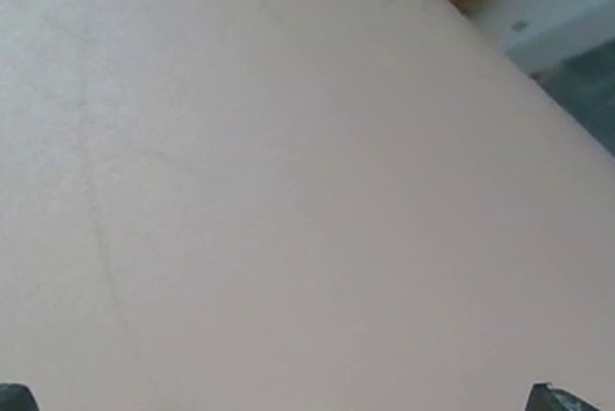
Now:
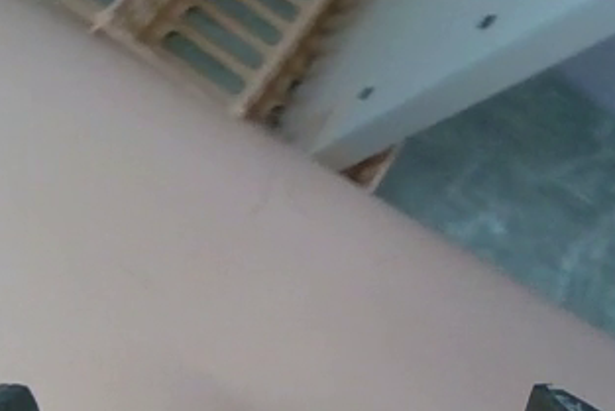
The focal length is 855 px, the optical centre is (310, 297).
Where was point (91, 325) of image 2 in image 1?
[342, 140]
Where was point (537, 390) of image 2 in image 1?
on the gripper
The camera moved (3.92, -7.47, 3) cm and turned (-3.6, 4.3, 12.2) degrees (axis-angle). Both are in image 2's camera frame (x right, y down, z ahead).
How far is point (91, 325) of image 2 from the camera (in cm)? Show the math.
Same point in image 1: (342, 140)
Lens distortion: small
Corrected for the turn = (342, 140) rotated by (3.6, -4.3, -12.2) degrees = (238, 87)
Parallax in y = 87 - 325 = -238 px
Pixels from centre = 87 - 297 = -210 px
Depth = (focal length × move down - pixels from centre × move ahead) / parallax = (855 × (-7.47) - (-210) × 3) / (-238) = (-6386.85 - (-630)) / (-238) = -5756.85 / (-238) = 24.2 cm
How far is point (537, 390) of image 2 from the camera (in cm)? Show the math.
Same point in image 1: it moves with the camera, so can't triangulate
Estimated depth ≈ 14.1 cm
